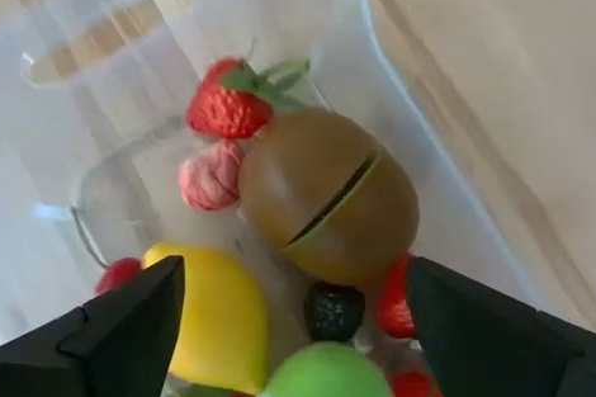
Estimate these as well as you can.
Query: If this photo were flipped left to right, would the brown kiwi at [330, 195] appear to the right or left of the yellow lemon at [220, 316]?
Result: left
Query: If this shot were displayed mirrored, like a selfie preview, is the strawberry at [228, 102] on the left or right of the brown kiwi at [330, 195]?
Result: right
